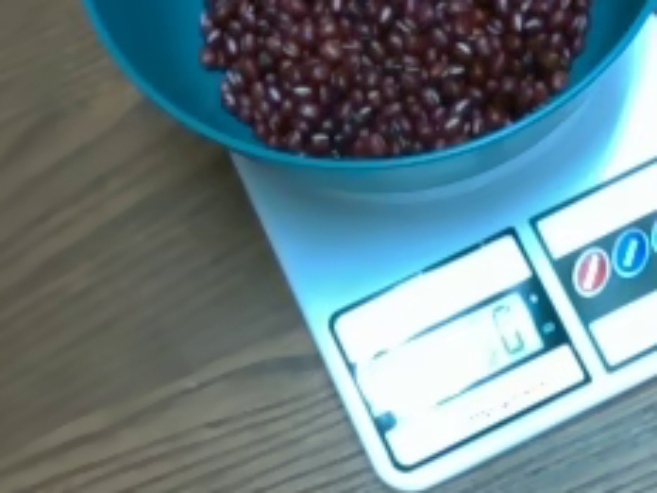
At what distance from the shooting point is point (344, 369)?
0.295m

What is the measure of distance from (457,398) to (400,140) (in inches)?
3.25

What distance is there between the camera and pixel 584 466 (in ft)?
0.950

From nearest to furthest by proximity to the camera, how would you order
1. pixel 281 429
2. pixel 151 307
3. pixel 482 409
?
pixel 482 409
pixel 281 429
pixel 151 307

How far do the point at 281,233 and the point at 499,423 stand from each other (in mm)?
95

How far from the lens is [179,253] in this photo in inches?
13.33

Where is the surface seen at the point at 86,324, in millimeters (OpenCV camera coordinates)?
(-85, 28, 337)

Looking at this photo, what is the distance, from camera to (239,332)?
12.81 inches

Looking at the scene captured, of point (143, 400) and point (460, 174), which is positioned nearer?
point (460, 174)

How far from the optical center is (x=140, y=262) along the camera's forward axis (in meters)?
0.341

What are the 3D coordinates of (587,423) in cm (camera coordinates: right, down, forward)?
(8.5, 5.8, 29.3)

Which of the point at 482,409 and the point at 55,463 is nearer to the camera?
the point at 482,409

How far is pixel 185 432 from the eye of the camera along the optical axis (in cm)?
31.8

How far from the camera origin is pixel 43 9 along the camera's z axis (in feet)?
1.255

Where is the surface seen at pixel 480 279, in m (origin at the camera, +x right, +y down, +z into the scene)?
(0.049, 0.011, 0.294)

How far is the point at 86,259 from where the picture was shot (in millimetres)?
345

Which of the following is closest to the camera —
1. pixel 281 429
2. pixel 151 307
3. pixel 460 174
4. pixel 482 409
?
pixel 460 174

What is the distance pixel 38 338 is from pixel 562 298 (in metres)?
0.185

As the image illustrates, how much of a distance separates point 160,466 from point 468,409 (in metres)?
0.107

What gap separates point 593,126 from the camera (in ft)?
0.983

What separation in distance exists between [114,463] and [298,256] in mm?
95

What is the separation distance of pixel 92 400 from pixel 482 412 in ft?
0.448
